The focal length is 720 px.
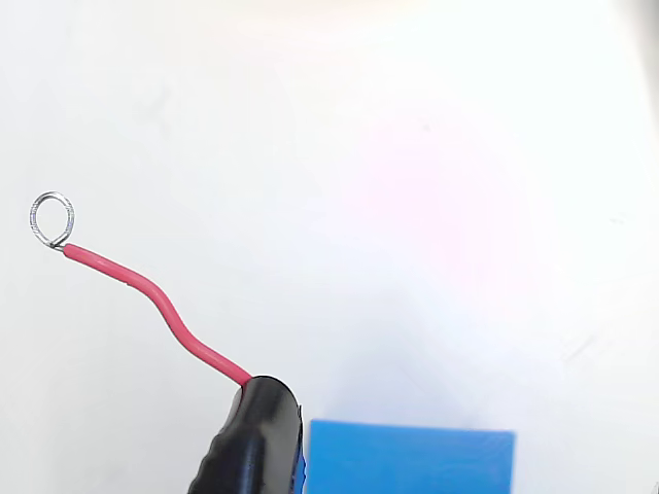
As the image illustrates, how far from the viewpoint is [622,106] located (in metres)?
0.246

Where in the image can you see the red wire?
(161,298)

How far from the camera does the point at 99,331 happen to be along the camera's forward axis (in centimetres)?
22.1

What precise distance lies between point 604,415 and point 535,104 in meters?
0.113

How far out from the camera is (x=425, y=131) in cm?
24.1

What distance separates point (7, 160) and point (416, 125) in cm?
15.3

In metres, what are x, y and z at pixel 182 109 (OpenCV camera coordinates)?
(-0.059, -0.050, 0.242)

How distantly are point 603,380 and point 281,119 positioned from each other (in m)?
0.141

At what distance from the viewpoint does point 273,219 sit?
0.232 m

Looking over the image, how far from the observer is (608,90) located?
24.8 cm

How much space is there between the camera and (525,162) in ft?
0.783

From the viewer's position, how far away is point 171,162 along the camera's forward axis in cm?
23.6

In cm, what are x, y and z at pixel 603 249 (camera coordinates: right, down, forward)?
(8.8, 0.0, 23.1)

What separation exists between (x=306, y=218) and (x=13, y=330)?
0.111 m

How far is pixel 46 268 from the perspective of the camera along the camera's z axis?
0.745 feet

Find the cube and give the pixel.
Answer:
[410,458]
